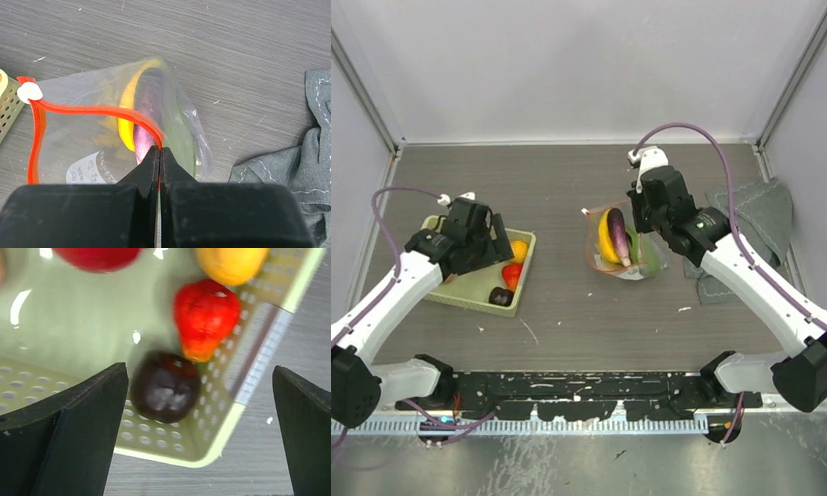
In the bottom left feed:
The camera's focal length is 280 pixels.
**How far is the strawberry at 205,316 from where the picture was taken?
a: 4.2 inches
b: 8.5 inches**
b

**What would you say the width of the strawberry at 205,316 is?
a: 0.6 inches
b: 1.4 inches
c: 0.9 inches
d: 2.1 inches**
d

